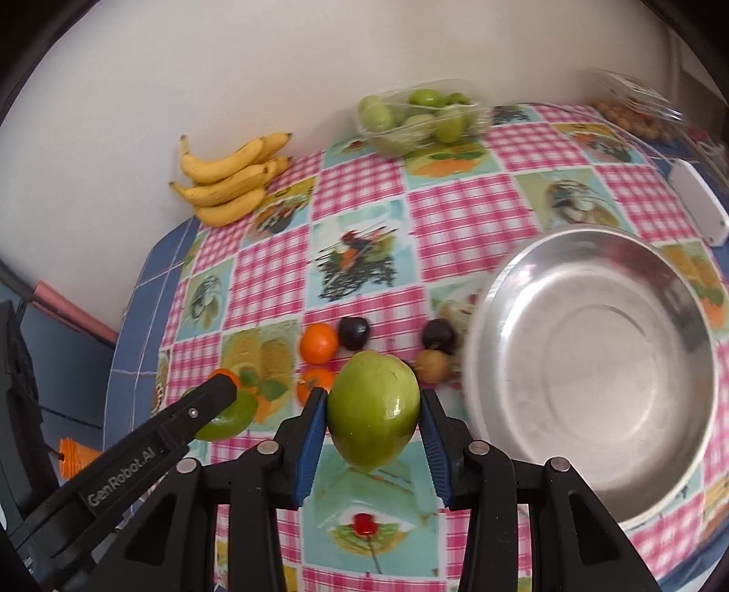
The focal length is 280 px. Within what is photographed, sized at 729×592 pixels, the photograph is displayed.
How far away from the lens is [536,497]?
60 mm

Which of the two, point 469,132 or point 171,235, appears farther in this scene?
point 171,235

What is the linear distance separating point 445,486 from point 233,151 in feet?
1.883

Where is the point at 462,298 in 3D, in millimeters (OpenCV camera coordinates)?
(79, -19, 227)

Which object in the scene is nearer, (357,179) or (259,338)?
(259,338)

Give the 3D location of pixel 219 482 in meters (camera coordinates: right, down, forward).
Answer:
(-0.044, 0.047, 0.063)

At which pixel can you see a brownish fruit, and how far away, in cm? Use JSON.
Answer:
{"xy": [433, 364], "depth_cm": 19.2}

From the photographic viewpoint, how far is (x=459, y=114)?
27.1cm

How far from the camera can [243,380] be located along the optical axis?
27.7 cm

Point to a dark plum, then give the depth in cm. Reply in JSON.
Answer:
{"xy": [438, 335], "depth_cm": 20.2}

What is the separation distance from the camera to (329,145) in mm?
423

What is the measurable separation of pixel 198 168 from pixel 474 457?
20.70 inches

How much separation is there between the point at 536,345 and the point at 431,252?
0.130 m

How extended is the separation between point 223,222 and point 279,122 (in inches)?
7.98

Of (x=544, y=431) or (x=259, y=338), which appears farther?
(x=259, y=338)

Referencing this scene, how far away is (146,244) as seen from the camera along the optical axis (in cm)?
58.1

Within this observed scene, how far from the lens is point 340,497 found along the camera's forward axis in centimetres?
19.2

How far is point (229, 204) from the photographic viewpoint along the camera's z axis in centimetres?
40.2

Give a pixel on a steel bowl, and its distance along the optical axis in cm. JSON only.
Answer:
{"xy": [592, 364], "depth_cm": 16.4}

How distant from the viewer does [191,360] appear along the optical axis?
0.324 meters
